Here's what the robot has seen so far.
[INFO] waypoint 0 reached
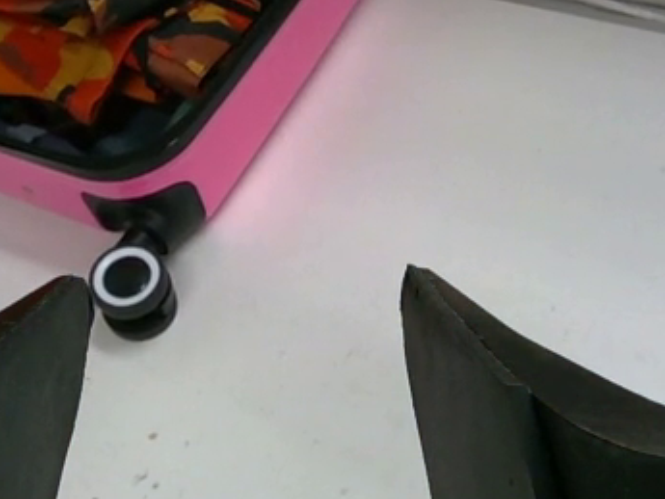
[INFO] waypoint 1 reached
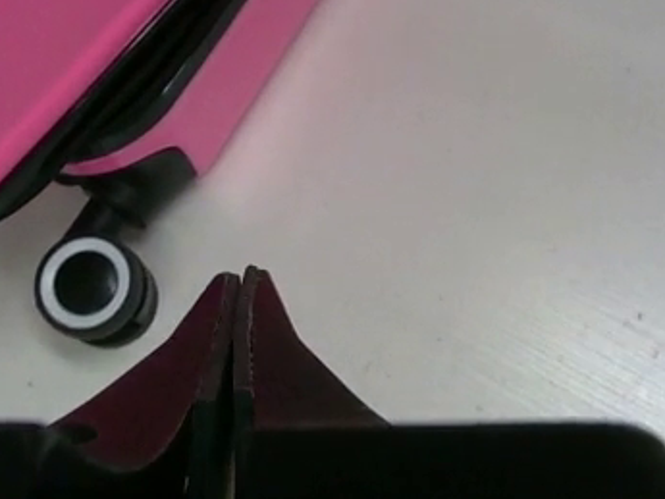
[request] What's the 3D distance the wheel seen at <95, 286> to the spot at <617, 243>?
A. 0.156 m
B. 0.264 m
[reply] B
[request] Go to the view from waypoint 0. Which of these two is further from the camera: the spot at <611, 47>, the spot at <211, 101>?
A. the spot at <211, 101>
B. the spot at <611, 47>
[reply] B
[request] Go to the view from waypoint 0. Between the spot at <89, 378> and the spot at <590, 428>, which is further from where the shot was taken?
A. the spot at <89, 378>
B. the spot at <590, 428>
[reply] A
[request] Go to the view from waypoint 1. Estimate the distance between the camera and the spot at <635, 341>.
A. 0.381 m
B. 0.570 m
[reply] A
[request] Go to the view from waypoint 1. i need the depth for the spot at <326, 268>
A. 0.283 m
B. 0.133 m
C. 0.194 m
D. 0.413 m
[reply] D
